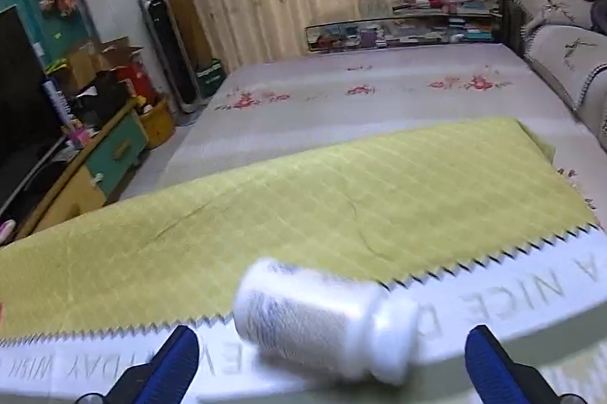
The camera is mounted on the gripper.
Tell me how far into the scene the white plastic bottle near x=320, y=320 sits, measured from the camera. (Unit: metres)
0.155 metres
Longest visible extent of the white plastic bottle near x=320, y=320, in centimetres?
8.9 centimetres
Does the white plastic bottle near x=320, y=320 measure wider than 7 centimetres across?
No
